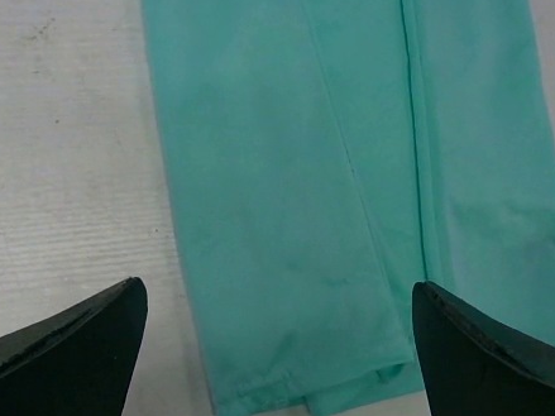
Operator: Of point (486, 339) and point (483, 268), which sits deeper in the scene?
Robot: point (483, 268)
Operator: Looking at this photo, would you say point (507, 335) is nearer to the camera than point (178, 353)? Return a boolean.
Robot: True
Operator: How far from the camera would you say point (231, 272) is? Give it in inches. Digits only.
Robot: 9.7
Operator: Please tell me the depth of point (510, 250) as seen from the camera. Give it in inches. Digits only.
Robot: 11.5
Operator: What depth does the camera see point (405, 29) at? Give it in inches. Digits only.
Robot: 12.3
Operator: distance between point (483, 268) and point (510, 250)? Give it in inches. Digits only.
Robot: 0.9
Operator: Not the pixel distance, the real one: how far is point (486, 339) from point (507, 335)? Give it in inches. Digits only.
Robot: 0.2
